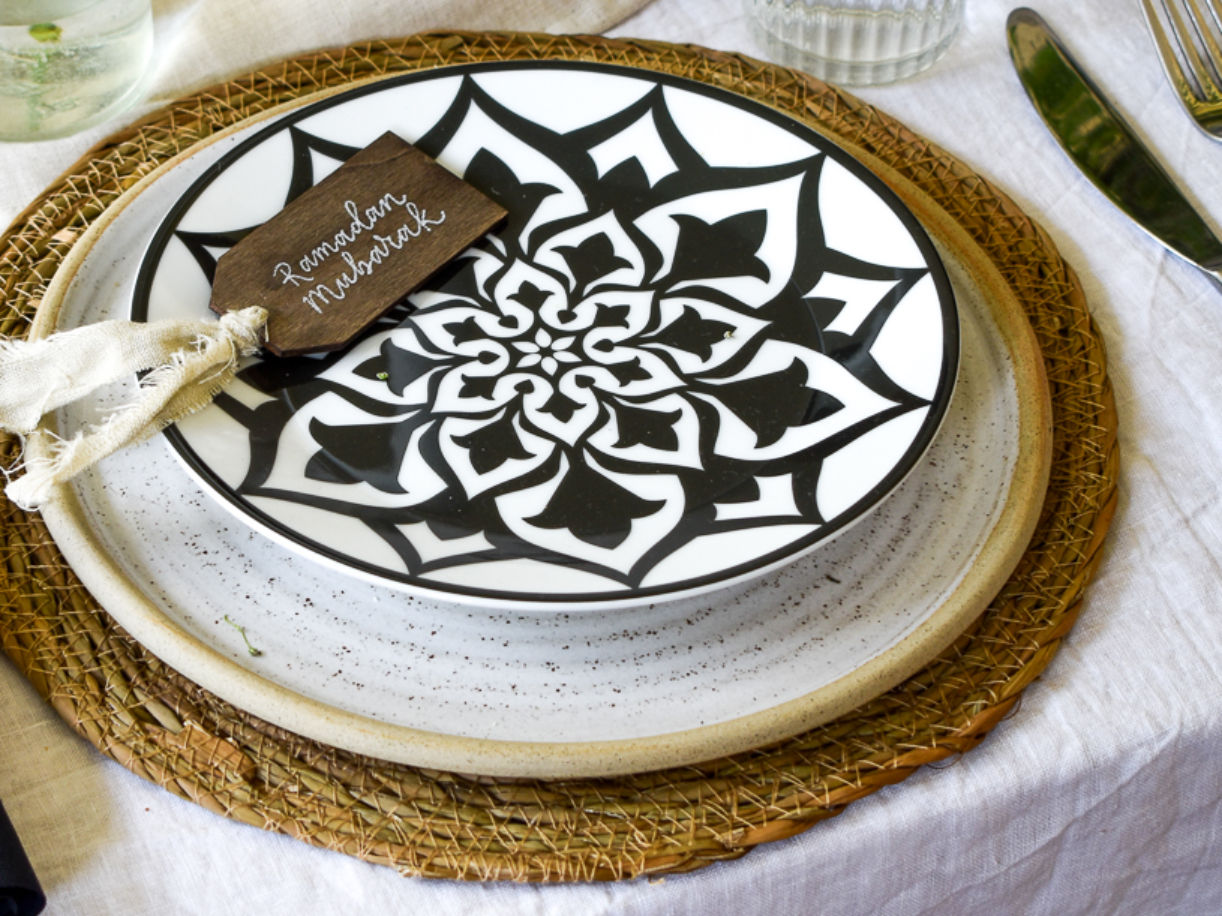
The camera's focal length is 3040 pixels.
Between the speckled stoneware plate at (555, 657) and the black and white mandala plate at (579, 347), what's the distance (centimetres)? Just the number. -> 10.0
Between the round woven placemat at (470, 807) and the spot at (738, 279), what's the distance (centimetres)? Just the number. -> 18.3
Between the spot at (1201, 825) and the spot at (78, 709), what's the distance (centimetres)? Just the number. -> 31.0
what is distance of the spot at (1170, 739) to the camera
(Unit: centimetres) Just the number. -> 80.7
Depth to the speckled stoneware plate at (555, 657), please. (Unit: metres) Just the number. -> 0.792
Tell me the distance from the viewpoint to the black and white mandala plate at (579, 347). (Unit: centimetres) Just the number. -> 84.7
